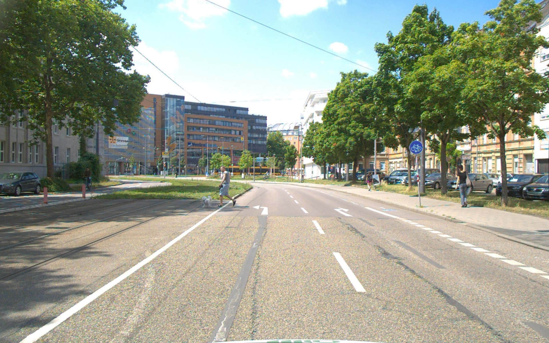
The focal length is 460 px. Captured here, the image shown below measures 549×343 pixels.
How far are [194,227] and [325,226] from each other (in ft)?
12.2

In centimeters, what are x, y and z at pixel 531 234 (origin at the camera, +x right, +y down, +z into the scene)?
(687, 171, 1254)

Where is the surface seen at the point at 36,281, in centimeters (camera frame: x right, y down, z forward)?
(-343, 153, 654)

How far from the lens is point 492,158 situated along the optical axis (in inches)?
2147

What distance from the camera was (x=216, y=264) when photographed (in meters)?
7.77

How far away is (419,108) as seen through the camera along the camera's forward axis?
2882cm

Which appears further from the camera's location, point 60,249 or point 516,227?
point 516,227

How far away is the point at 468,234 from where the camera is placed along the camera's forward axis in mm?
12669

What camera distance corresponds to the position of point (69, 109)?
118ft

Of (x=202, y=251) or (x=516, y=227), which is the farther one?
(x=516, y=227)

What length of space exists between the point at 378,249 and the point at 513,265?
245 cm

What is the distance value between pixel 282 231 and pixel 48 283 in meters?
6.53

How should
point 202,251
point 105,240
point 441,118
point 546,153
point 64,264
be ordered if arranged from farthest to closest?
point 546,153
point 441,118
point 105,240
point 202,251
point 64,264

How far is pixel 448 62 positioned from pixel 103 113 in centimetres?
3067

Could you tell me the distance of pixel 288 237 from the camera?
11.0m

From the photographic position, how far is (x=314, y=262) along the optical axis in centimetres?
802

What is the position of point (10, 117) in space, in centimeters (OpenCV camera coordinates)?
(-2636, -479, 4528)

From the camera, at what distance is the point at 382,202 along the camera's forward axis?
26.5 meters

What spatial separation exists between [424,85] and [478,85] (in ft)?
7.05

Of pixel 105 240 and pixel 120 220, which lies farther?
pixel 120 220

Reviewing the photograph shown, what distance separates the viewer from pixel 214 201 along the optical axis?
898 inches

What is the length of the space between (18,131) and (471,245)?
4829 cm

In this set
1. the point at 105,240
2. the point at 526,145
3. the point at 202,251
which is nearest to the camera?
the point at 202,251
